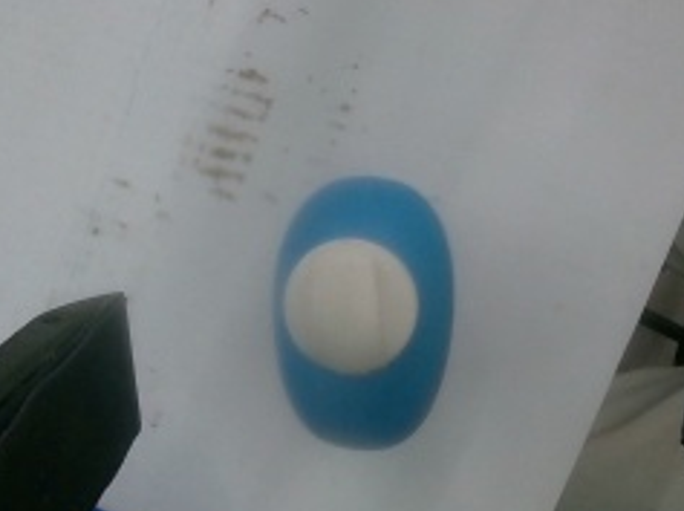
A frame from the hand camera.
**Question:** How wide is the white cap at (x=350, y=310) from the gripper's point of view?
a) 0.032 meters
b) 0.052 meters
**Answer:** a

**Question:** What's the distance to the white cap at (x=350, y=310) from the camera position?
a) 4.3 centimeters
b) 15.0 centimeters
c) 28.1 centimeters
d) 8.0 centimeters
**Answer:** b

